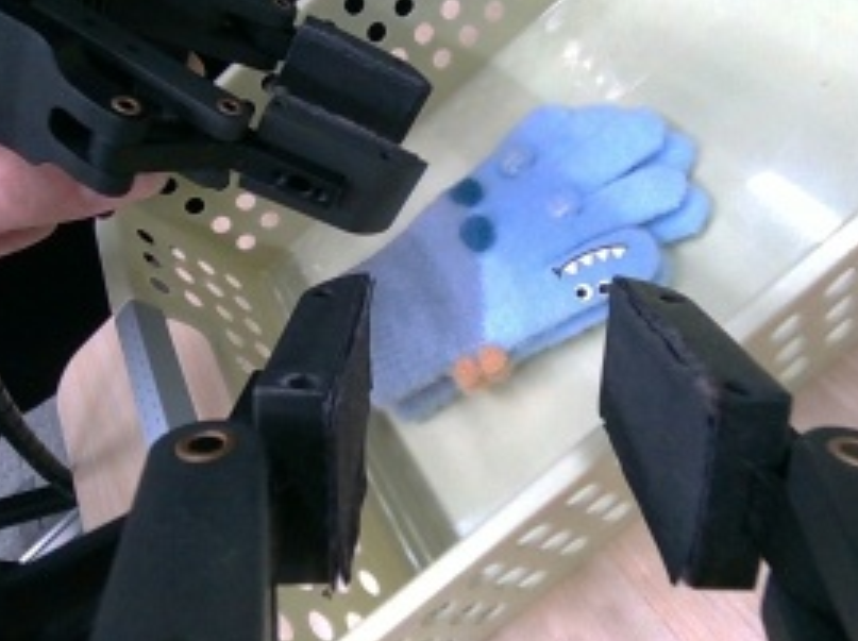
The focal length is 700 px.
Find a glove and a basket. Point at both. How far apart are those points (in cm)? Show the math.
Glove: at (559, 218), depth ≈ 23.6 cm
Basket: at (850, 30), depth ≈ 23.6 cm
Gap across the image ≈ 11.9 cm
Depth gap = 23.6 - 23.6 = 0.0 cm
Distance = sqrt(gap across the image^2 + depth gap^2) = sqrt(11.9^2 + 0.0^2) = 11.9 cm
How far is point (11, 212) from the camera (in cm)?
15.8
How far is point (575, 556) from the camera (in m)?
0.195
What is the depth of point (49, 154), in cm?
13.8
